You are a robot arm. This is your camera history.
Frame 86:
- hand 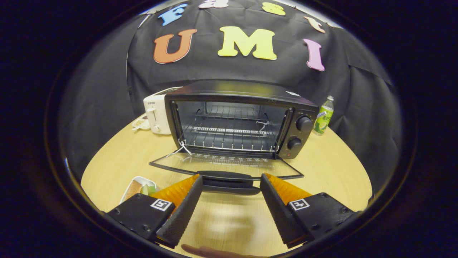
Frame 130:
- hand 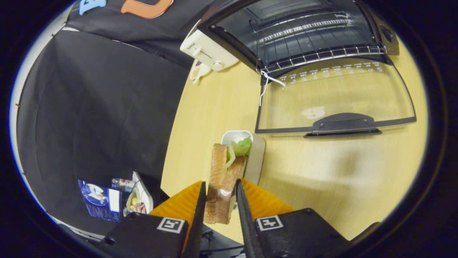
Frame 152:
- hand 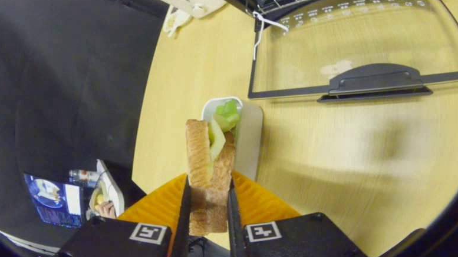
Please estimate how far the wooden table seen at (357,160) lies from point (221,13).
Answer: About 379 millimeters.
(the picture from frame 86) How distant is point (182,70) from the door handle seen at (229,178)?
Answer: About 716 millimeters.
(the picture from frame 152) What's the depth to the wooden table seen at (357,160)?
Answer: About 152 millimeters.
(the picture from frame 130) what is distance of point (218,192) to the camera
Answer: About 120 millimeters.
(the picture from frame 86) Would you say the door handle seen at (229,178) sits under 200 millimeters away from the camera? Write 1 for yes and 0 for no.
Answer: 1
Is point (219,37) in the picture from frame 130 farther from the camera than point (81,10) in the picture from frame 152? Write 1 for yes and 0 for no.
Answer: 0
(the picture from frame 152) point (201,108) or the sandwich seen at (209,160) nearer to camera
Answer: The sandwich seen at (209,160).
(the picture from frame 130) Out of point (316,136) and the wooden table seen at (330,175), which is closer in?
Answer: The wooden table seen at (330,175).
